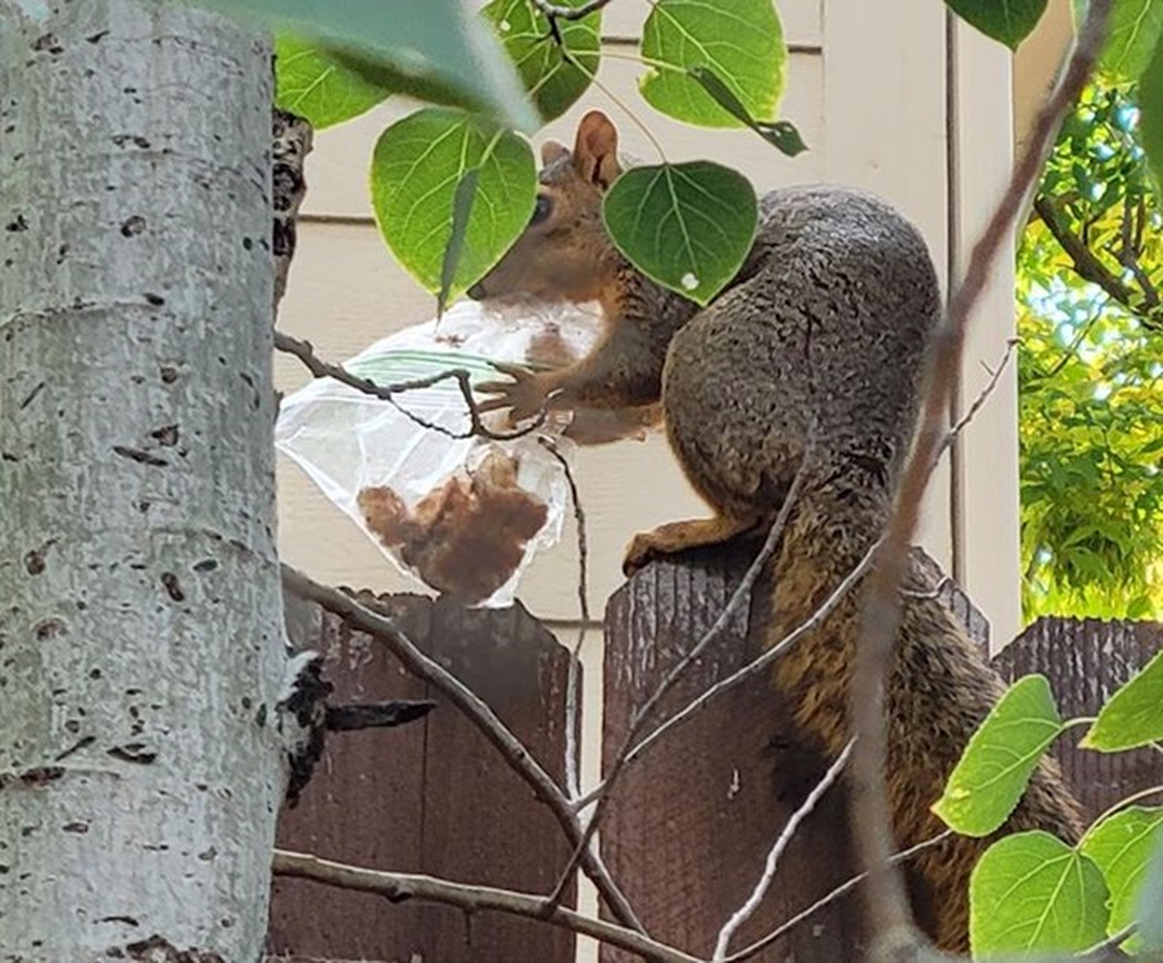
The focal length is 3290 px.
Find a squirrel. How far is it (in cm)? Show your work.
Position in the image: (769, 431)
Opposite edges: (595, 111), (965, 947)
Size in the image = sqrt((965 - 595)^2 + (947 - 111)^2) = 914 px
Physical size: about 34.2 cm
Depth = focal length * physical size / size in the image = 3290 * 34.2 / 914 = 123.1 cm
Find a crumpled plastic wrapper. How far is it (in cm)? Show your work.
Position in the image: (442, 473)
Opposite edges: (362, 527), (595, 309)
Size in the image = sqrt((595 - 362)^2 + (527 - 309)^2) = 319 px
Physical size: about 10.9 cm
Depth = focal length * physical size / size in the image = 3290 * 10.9 / 319 = 112.4 cm
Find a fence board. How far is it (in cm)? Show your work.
Position in the image: (715, 778)
Opposite edges: (656, 564), (765, 960)
Size in the image = sqrt((765 - 656)^2 + (960 - 564)^2) = 411 px
Physical size: about 12.2 cm
Depth = focal length * physical size / size in the image = 3290 * 12.2 / 411 = 97.7 cm
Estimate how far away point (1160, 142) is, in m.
0.548
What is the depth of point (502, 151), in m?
0.829
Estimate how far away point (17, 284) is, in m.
0.631
